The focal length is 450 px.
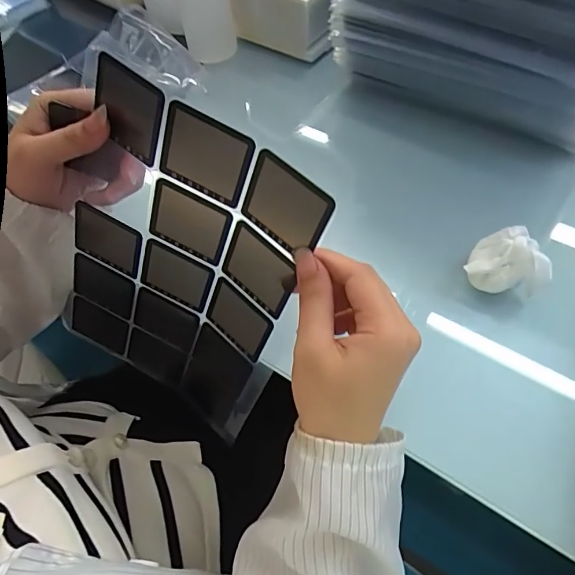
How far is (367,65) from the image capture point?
0.49m

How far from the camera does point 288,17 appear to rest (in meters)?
0.53

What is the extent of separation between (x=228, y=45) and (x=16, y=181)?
37.0cm

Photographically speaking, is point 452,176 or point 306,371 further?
point 452,176

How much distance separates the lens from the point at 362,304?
0.797 ft

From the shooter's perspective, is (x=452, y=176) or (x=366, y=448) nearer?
(x=366, y=448)

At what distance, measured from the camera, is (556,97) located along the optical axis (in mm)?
409

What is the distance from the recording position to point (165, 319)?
377 millimetres

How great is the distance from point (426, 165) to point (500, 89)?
98 millimetres

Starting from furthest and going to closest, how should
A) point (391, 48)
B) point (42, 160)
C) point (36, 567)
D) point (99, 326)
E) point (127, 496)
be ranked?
1. point (391, 48)
2. point (99, 326)
3. point (127, 496)
4. point (42, 160)
5. point (36, 567)

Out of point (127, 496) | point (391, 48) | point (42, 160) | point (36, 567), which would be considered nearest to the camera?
point (36, 567)

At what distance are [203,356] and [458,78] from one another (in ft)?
1.19

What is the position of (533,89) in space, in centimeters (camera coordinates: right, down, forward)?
(22.7, -18.2, 41.6)

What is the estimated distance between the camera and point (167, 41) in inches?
23.37

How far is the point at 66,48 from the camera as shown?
0.75 m

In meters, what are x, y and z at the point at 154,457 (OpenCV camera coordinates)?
(-0.115, 0.148, 0.392)

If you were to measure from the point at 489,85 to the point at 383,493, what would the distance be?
390 millimetres

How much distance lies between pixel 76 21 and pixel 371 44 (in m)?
0.53

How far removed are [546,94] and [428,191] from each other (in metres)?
0.15

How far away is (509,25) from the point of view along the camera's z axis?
1.279 ft

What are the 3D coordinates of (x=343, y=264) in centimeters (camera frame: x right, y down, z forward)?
(3.2, -1.3, 25.9)

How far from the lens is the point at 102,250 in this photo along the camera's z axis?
1.153ft

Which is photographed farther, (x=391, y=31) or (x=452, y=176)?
(x=452, y=176)
